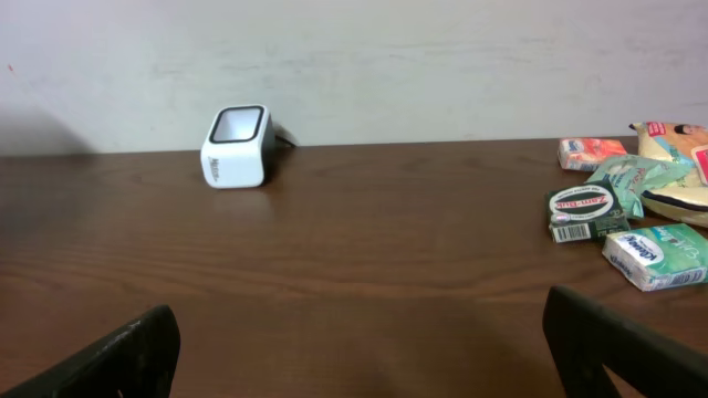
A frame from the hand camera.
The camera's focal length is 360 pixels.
**Question:** The spot at pixel (x=59, y=227) is further than the spot at pixel (x=27, y=282) by how much? I need it in cm. Roughly is fine.
**Answer:** 9

**Question:** Estimate the real-world distance between the spot at pixel (x=243, y=20) and the spot at pixel (x=529, y=356). I need it in cm. Roughly is fine.
**Answer:** 56

**Question:** How far is the spot at pixel (x=529, y=356) from me, looking through this camera? I need it in cm. Roughly is fine.
**Answer:** 26

**Question:** Find the distance between the spot at pixel (x=54, y=186) and the camera. I need it in cm. Roughly is fine.
**Answer:** 58

